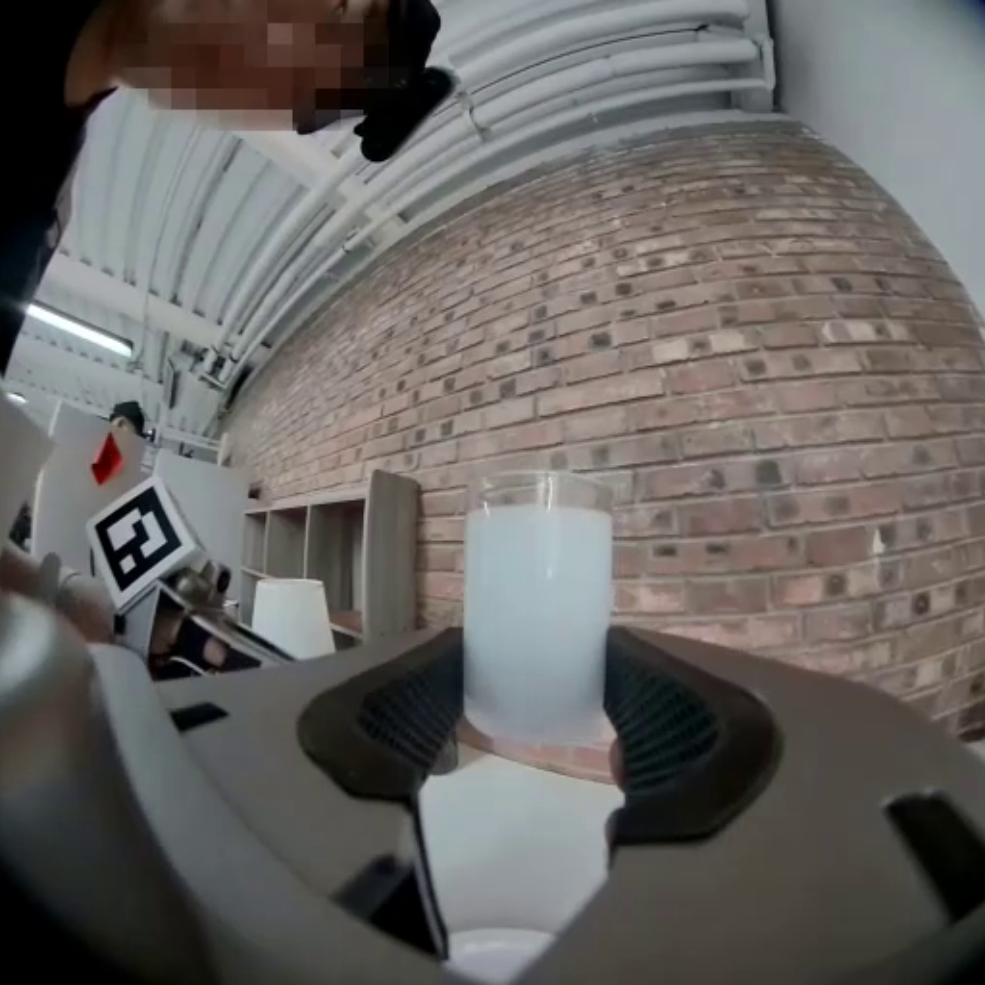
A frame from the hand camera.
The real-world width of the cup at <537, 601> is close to 4.9 centimetres.
